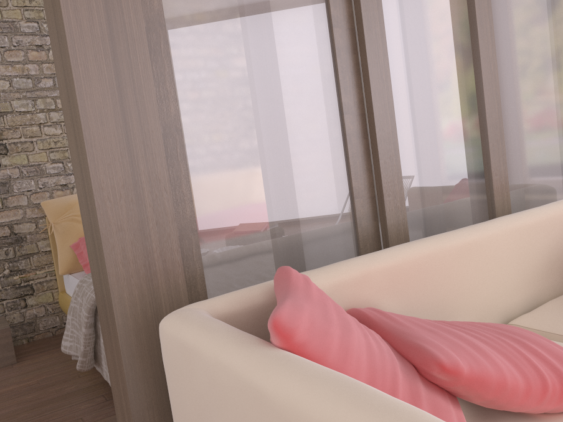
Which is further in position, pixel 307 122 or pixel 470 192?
pixel 470 192

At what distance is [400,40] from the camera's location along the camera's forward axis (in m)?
2.01

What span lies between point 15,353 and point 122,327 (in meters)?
2.74

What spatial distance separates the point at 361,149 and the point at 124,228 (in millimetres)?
913

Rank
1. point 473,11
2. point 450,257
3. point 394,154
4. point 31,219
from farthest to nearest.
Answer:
point 31,219, point 473,11, point 394,154, point 450,257

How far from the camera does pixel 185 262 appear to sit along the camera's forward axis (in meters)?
1.63

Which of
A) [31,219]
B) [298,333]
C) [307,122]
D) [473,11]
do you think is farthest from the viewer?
[31,219]

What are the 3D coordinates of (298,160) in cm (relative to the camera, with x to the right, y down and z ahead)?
(6, -17, 184)

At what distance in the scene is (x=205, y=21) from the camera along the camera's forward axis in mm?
1663

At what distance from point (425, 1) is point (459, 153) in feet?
1.96

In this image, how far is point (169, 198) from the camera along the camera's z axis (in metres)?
1.49

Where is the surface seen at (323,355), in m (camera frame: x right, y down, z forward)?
(0.07, 0.25, 0.97)

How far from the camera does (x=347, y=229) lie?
6.42 feet

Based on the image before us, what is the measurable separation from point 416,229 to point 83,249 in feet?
8.00

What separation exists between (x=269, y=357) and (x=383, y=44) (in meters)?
1.39

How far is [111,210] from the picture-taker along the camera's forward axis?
1.41 meters

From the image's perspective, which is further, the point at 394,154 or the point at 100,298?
the point at 394,154

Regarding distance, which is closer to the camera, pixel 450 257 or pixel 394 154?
pixel 450 257

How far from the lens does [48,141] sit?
399cm

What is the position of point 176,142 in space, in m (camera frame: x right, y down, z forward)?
(-0.30, -0.20, 1.61)

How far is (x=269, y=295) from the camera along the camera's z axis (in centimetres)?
140

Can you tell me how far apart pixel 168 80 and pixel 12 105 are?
9.08ft

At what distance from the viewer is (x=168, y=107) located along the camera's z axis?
160 centimetres
